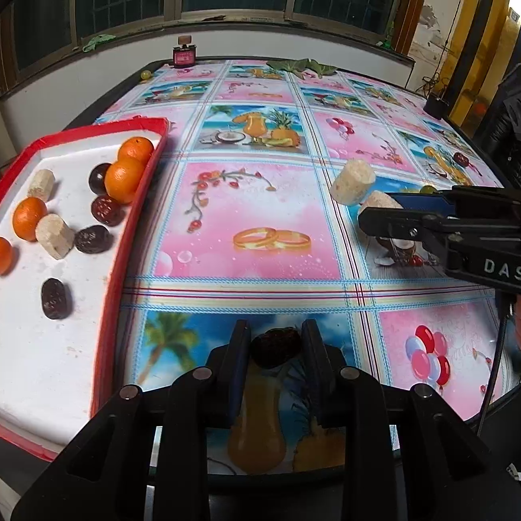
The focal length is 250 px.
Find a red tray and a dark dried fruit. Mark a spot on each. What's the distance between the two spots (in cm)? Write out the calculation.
Red tray: at (105, 321), depth ≈ 9.7 cm
Dark dried fruit: at (275, 347), depth ≈ 11.8 cm
Offset in the image plane ≈ 8.4 cm
Depth offset = 11.8 - 9.7 = 2.1 cm
Total distance = √(offset in the image plane² + depth offset²) = √(8.4² + 2.1²) = 8.7 cm
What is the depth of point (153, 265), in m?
0.151
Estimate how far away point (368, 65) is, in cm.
102.6
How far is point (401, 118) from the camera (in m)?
0.384
